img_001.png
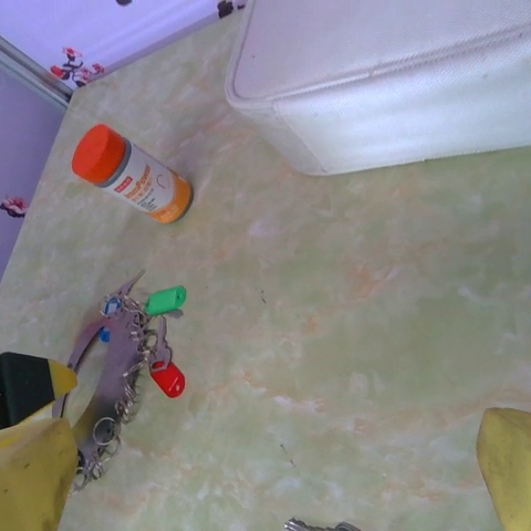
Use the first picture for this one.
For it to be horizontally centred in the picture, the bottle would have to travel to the right.
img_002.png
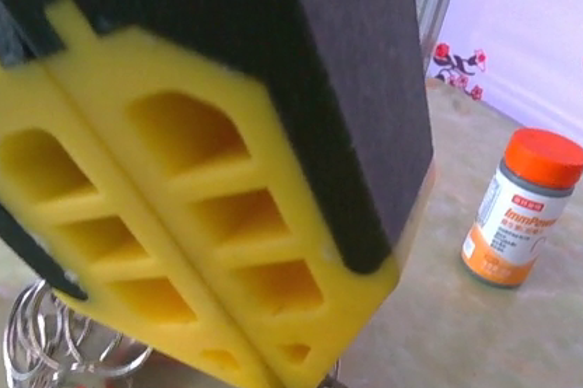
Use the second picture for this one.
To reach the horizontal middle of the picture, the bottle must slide left.
